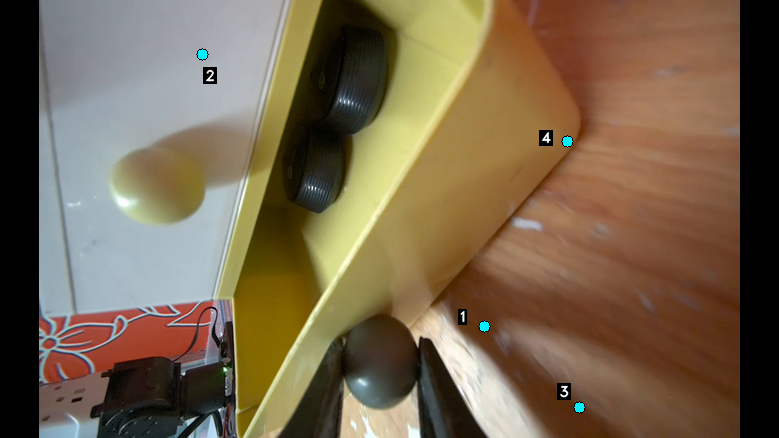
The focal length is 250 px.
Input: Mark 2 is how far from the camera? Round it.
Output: In this image, the depth of mark 2 is roughly 8 cm.
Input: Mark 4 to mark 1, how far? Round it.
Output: The distance from mark 4 to mark 1 is 7 cm.
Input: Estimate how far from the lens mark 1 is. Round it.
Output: The z-distance from the camera to mark 1 is 10 cm.
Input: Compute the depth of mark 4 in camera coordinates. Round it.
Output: Mark 4 appears at a camera distance of 7 cm.
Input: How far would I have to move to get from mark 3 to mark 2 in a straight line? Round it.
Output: The distance separating mark 3 and mark 2 is roughly 16 cm.
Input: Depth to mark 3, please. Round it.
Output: From the viewpoint of this photo, mark 3 is 8 cm away.
